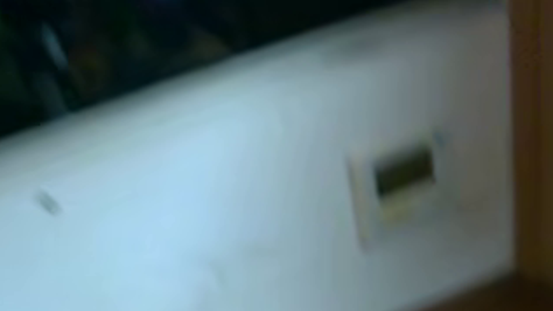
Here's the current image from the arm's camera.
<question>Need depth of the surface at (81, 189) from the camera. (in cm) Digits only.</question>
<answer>58.1</answer>
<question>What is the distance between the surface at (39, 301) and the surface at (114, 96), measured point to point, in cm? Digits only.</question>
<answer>24.4</answer>
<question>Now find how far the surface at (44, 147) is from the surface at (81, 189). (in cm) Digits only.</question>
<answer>5.8</answer>
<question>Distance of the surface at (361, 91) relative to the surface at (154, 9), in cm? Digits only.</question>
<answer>24.9</answer>
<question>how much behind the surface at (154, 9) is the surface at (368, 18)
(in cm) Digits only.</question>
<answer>10.5</answer>
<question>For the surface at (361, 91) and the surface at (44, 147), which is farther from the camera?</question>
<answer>surface at (361, 91)</answer>
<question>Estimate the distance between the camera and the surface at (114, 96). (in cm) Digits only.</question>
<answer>58.7</answer>
